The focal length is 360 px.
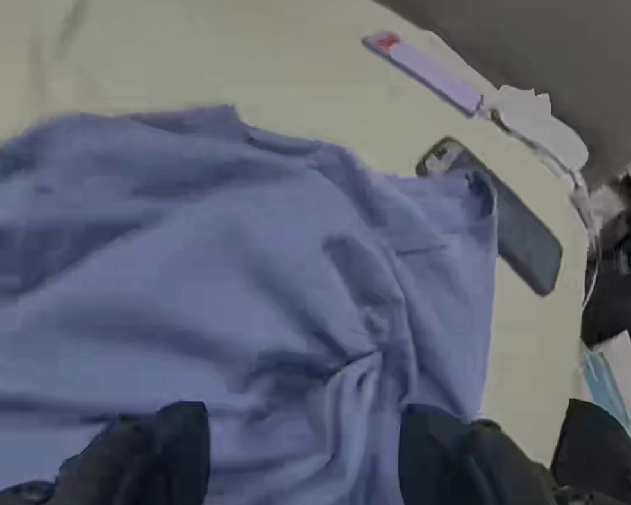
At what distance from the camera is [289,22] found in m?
0.368

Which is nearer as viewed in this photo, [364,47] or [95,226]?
[95,226]

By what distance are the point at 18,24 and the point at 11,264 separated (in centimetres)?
29.0

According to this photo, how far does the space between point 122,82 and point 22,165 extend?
109 millimetres

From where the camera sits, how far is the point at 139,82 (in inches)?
9.50

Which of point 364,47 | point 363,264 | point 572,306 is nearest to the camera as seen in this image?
point 363,264

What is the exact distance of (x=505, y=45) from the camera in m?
0.453

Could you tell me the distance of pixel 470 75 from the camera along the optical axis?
46.6 cm

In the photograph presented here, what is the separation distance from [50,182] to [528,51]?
60.6 centimetres

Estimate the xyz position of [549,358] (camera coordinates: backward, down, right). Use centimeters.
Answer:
(-25.0, 8.6, 19.0)

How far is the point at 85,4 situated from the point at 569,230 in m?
0.593

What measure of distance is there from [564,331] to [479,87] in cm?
35.6

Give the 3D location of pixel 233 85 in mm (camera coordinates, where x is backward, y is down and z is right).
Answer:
(-273, -137, -66)

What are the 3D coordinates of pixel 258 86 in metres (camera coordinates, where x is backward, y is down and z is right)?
(-0.282, -0.139, -0.047)

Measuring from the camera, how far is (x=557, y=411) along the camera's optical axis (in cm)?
22.8

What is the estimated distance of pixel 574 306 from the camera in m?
0.294

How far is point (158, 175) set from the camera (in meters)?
0.188

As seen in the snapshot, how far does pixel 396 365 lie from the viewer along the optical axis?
186 mm

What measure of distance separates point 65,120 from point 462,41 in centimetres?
55.5

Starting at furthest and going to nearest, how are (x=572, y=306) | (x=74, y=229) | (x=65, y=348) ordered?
1. (x=572, y=306)
2. (x=74, y=229)
3. (x=65, y=348)

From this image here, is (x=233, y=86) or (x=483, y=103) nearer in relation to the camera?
(x=233, y=86)

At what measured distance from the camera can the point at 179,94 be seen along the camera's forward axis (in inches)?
9.75

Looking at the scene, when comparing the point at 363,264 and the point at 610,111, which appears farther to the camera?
the point at 610,111
